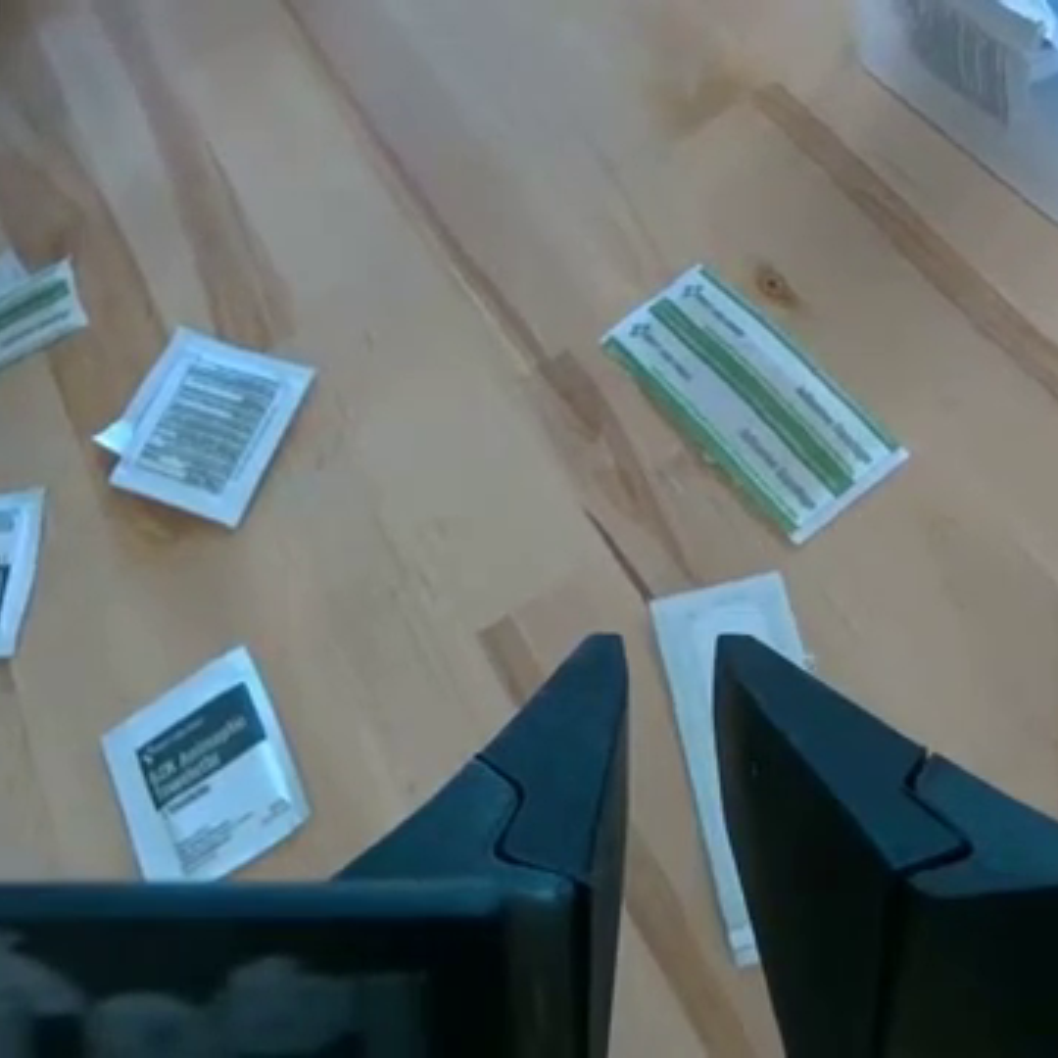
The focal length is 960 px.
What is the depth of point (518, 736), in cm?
7.9
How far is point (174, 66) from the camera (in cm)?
38.5
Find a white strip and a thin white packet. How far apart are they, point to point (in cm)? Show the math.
White strip: at (742, 606), depth ~ 24.8 cm
Thin white packet: at (201, 765), depth ~ 26.2 cm
Gap across the image ~ 15.4 cm
Depth gap = 26.2 - 24.8 = 1.4 cm
Distance = sqrt(gap across the image**2 + depth gap**2) = sqrt(15.4**2 + 1.4**2) = 15.5 cm
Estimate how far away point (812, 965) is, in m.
0.077
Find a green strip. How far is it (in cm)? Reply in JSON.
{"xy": [827, 468], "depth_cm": 25.8}
